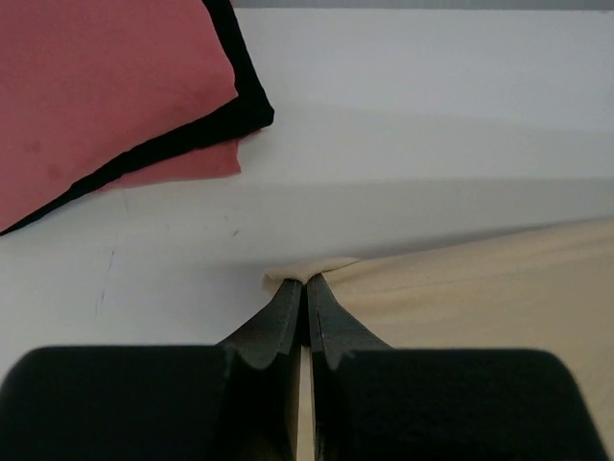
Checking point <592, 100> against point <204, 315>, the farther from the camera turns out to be point <592, 100>.
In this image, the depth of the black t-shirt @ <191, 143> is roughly 0.33 meters.
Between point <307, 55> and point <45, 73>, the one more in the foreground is point <45, 73>.
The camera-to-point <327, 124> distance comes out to 0.39 meters.
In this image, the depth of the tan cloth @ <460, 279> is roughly 0.35 meters.
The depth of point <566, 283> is 0.36 meters.
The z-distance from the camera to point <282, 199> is 0.37 meters.
